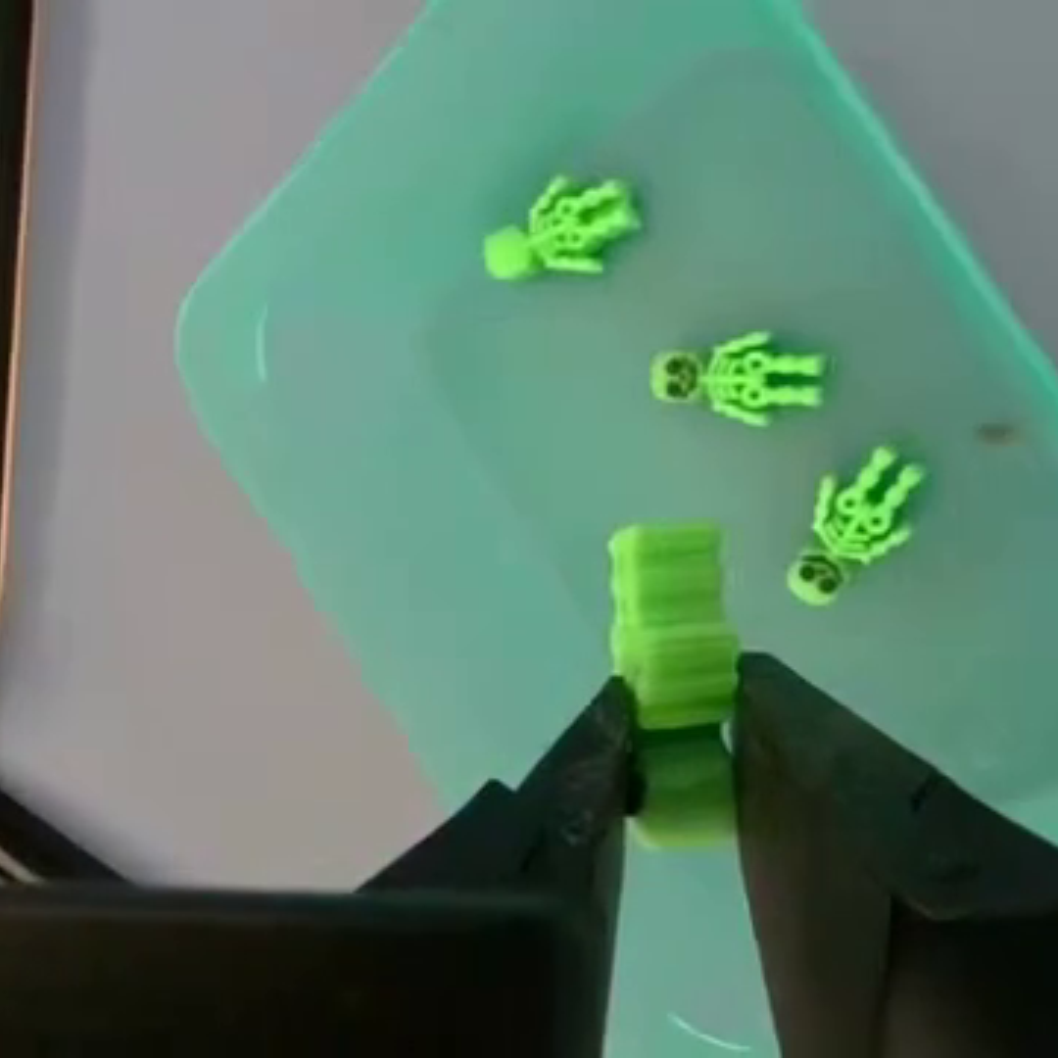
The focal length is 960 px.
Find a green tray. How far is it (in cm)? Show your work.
Position in the image: (442, 430)
Edges: (441, 789), (1046, 356)
Apparent span = √((1046 - 441)² + (789 - 356)²) = 744 px
Actual span ≈ 18.2 cm
Distance from the camera = focal length × actual span / apparent span = 960 × 18.2 / 744 = 23.5 cm
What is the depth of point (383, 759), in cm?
27.5
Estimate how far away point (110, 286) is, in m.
0.28
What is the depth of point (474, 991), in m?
0.04
